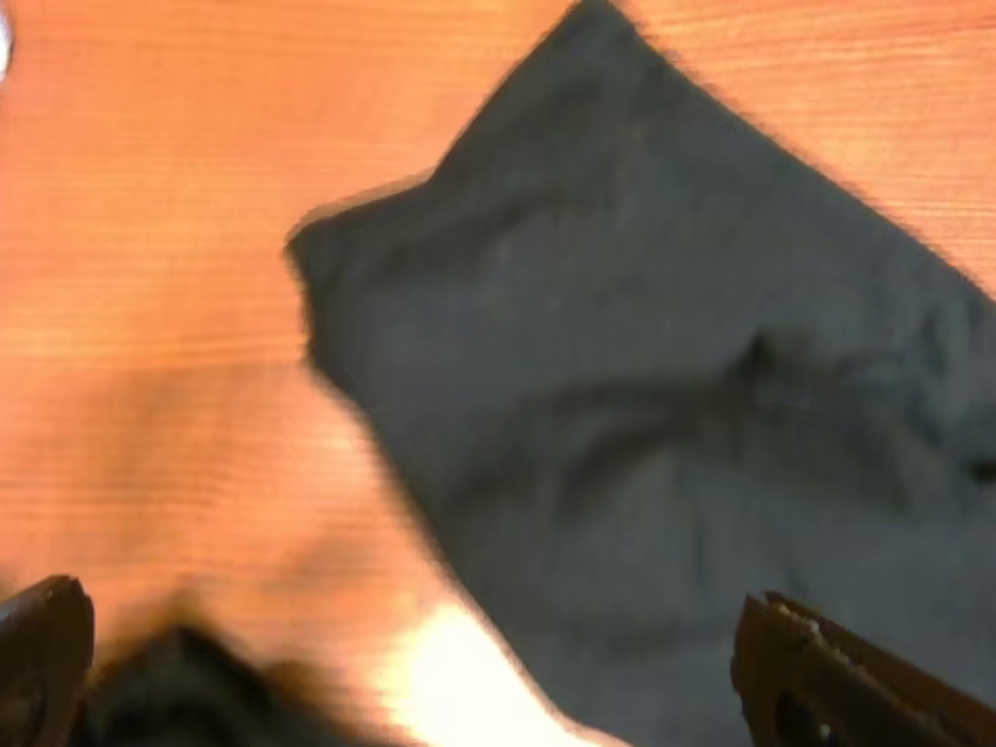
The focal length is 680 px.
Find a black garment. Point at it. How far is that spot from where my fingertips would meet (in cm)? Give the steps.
Where the fingertips would meet: pixel (411, 615), depth ~ 9.5 cm
Black garment: pixel (710, 404), depth ~ 26.3 cm
Ahead = object depth - fingertip depth = 26.3 - 9.5 = 16.8 cm
Right of the fingertips ~ 11.5 cm
Down from the fingertips ~ -2.3 cm
Total distance = sqrt(ahead**2 + right**2 + down**2) = sqrt(16.8**2 + 11.5**2 + (-2.3)**2) = 20.5 cm
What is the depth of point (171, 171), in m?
0.260
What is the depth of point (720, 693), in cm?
25.4
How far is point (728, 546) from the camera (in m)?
0.259
